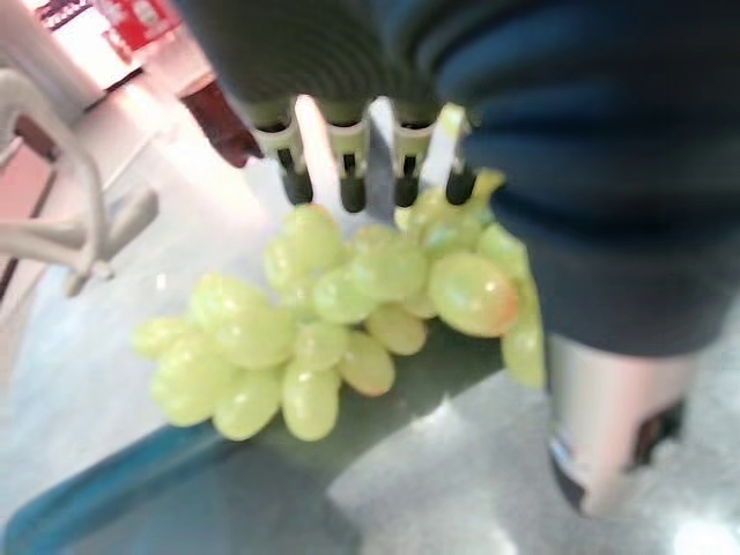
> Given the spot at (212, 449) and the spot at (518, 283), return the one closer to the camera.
spot at (518, 283)
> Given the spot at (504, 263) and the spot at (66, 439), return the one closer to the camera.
spot at (504, 263)
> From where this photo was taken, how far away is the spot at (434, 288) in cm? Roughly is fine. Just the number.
13
